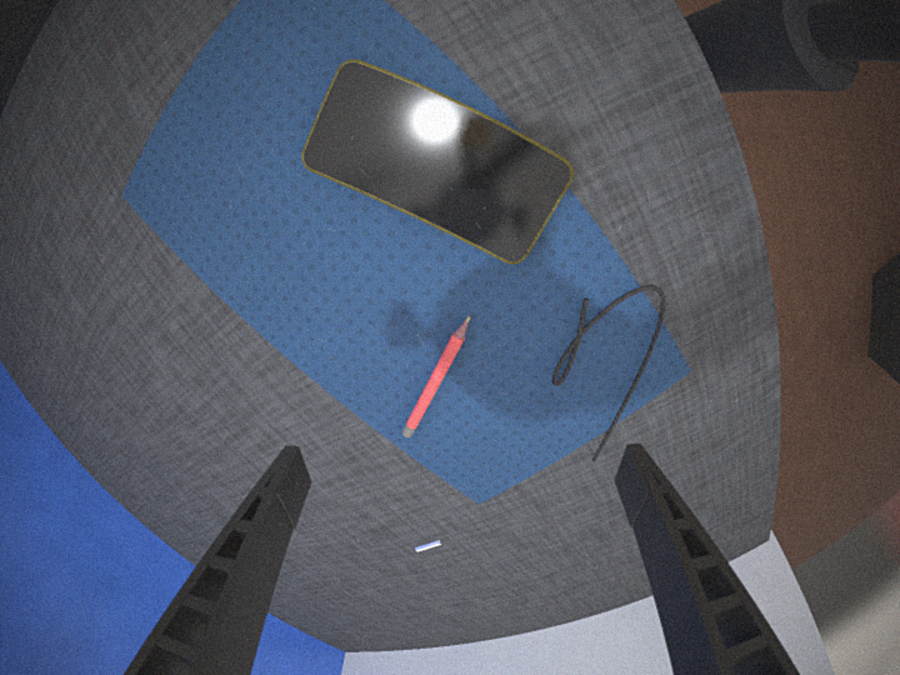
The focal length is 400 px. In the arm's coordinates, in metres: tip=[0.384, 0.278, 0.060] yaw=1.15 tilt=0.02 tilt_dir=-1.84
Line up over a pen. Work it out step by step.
Pen: at (435, 379)
Spot straight below the gripper: (466, 278)
Offset right in the image ≈ -0.023 m
Offset up in the image ≈ -0.072 m
Image right, in the arm's axes = (cos(yaw), sin(yaw)) = (cos(1.15), sin(1.15)) = (0.408, 0.913)
Image up, in the arm's axes = (-sin(yaw), cos(yaw)) = (-0.913, 0.408)
Move = offset right * image right + offset up * image up = -0.023 * (0.408, 0.913) + (-0.072) * (-0.913, 0.408) = (0.056, -0.050) m
New position = tip + move = (0.384, 0.278) + (0.056, -0.050) = (0.440, 0.228) m
Distance to move = sqrt(0.056^2 + (-0.050)^2) = 0.075 m
Lined up already (within 0.02 m)? 0.075 >= 0.02, so no
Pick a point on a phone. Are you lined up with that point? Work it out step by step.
Phone: at (435, 160)
Spot straight below the gripper: (466, 278)
Offset right in the image ≈ -0.017 m
Offset up in the image ≈ 0.075 m
Image right, in the arm's axes = (cos(yaw), sin(yaw)) = (cos(1.15), sin(1.15)) = (0.408, 0.913)
Image up, in the arm's axes = (-sin(yaw), cos(yaw)) = (-0.913, 0.408)
Move = offset right * image right + offset up * image up = -0.017 * (0.408, 0.913) + 0.075 * (-0.913, 0.408) = (-0.075, 0.015) m
New position = tip + move = (0.384, 0.278) + (-0.075, 0.015) = (0.309, 0.293) m
Distance to move = sqrt((-0.075)^2 + 0.015^2) = 0.076 m
Lined up (within 0.02 m)? 0.076 >= 0.02, so no
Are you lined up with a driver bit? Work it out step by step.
Driver bit: at (428, 545)
Spot straight below the gripper: (466, 278)
Offset right in the image ≈ -0.042 m
Offset up in the image ≈ -0.298 m
Image right, in the arm's axes = (cos(yaw), sin(yaw)) = (cos(1.15), sin(1.15)) = (0.408, 0.913)
Image up, in the arm's axes = (-sin(yaw), cos(yaw)) = (-0.913, 0.408)
Move = offset right * image right + offset up * image up = -0.042 * (0.408, 0.913) + (-0.298) * (-0.913, 0.408) = (0.255, -0.160) m
New position = tip + move = (0.384, 0.278) + (0.255, -0.160) = (0.639, 0.118) m
Distance to move = sqrt(0.255^2 + (-0.160)^2) = 0.301 m
Lined up (within 0.02 m)? 0.301 >= 0.02, so no
